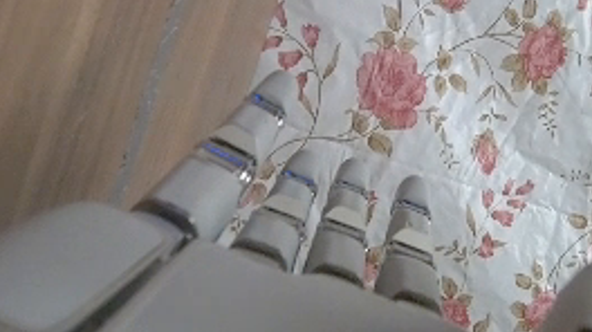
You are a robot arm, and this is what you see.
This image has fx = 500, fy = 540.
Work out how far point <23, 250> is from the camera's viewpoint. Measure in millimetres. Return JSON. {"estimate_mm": 73}
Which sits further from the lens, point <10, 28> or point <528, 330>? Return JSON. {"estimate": "point <528, 330>"}
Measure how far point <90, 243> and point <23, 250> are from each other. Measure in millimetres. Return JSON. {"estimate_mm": 8}
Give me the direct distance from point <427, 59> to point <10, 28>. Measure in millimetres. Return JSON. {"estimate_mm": 443}
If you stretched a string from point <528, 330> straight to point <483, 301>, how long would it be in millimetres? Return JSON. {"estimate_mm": 67}
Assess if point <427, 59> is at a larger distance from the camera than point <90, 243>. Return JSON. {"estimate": true}
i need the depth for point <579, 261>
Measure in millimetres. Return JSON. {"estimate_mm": 547}
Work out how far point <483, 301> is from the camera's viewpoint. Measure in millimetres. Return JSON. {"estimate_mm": 548}
